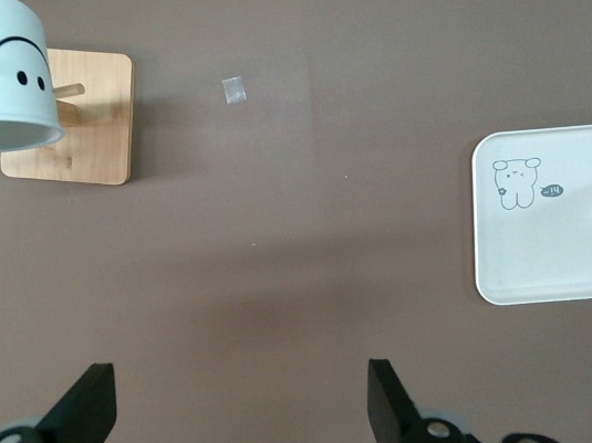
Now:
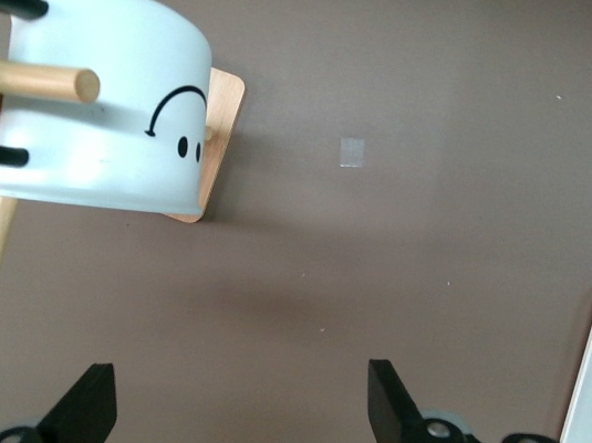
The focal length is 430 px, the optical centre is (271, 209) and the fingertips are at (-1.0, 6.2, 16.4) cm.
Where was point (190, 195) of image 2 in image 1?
[42, 111]
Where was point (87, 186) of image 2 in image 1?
out of view
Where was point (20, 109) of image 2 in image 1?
out of view
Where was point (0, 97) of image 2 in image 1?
out of view
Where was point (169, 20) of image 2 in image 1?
out of view
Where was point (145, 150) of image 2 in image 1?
out of view
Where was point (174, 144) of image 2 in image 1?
[13, 76]
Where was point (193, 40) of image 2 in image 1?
[8, 4]
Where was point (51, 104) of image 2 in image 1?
out of view
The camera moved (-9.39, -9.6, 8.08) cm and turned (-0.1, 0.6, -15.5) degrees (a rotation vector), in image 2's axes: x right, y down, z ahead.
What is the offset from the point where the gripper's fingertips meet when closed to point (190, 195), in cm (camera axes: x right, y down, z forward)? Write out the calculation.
Match in image 1: (42, 111)
Lens distortion: small
Corrected for the turn = (42, 111) rotated by (0.1, -0.6, 15.5) degrees = (71, 51)
Disparity in y = 51 - 195 = -144 px
Pixels from centre = 51 - 209 = -158 px
Depth = (focal length * move down - pixels from centre * move ahead) / disparity = (430 * (-9.6) - (-158) * 8.08) / (-144) = (-4128 - (-1276.64)) / (-144) = -2851.36 / (-144) = 19.8 cm
Right of the camera = (x - centre x) * depth / focal length = (190 - 271) * 19.8 / 430 = -3.7 cm
Down from the camera = (y - centre y) * depth / focal length = (195 - 209) * 19.8 / 430 = -0.6 cm
Offset = (right, down, depth) - fingertips = (-3.7, -0.6, 19.8) - (-1.0, 6.2, 16.4) = (-2.7, -6.8, 3.4) cm
Between the fingers? no
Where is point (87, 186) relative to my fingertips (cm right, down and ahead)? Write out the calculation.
Match in image 1: out of view, so can't triangulate
Estimated depth ≈ 16.1 cm
Right of the camera = (x - centre x) * depth / focal length = (87 - 271) * 16.1 / 430 = -6.9 cm
Down from the camera = (y - centre y) * depth / focal length = (186 - 209) * 16.1 / 430 = -0.9 cm
Offset = (right, down, depth) - fingertips = (-6.9, -0.9, 16.1) - (-1.0, 6.2, 16.4) = (-5.9, -7.1, -0.3) cm
Between the fingers? no
